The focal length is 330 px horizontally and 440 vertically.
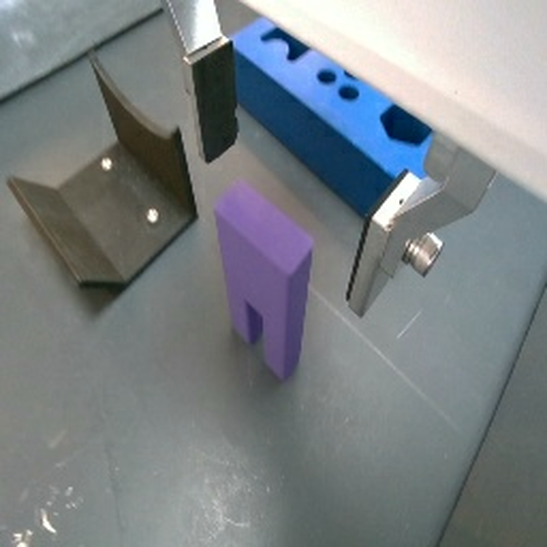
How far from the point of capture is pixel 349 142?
272 mm

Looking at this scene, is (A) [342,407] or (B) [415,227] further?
(A) [342,407]

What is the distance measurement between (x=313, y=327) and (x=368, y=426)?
6.5 centimetres

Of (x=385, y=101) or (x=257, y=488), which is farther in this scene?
(x=385, y=101)

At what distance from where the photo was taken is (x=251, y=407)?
9.02 inches

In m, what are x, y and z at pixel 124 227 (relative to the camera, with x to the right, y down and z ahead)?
(-0.125, -0.030, 0.292)

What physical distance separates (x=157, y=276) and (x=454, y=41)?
0.823ft

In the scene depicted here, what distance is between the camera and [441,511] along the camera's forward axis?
199 mm

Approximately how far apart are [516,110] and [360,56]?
34 millimetres

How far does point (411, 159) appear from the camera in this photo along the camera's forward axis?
10.19 inches

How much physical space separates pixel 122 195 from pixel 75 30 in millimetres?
233

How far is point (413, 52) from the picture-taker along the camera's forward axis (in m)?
0.070

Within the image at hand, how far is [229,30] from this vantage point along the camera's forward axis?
1.463ft

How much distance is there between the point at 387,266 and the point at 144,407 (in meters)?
0.186

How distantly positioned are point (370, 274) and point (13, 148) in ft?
1.305

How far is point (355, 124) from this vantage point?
27.8 cm

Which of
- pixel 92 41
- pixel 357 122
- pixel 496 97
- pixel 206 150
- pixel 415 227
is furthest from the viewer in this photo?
pixel 92 41

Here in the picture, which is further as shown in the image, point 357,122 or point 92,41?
point 92,41

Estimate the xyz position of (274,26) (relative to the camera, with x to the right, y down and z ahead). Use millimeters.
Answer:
(8, -195, 349)

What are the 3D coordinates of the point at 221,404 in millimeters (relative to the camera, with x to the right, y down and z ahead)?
(-32, 68, 230)

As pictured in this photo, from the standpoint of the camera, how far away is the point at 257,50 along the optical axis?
0.331 metres

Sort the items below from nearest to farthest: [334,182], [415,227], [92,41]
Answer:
[415,227]
[334,182]
[92,41]

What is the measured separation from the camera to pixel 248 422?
22.5 centimetres
